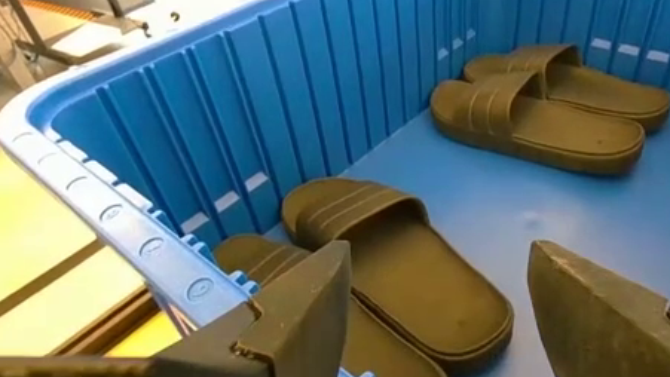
- Depth of pixel (x=343, y=312) from the viewer (cm)?
- 9.7 centimetres
- Of pixel (x=134, y=325) and pixel (x=88, y=100), which sits deeper in the scene?
- pixel (x=134, y=325)
- How far back from the lens is pixel (x=550, y=276) (cm)?
- 8.8 centimetres
- Which is nearest the camera out of pixel (x=413, y=107) and pixel (x=207, y=86)?
- pixel (x=207, y=86)
- Estimate the true distance between pixel (x=207, y=86) and pixel (x=425, y=220). Report lengths in cm.
- 20.3 centimetres
- Estimate the real-world distance between pixel (x=343, y=312) and pixel (x=88, y=100). Report lengths in cm.
- 27.0 centimetres
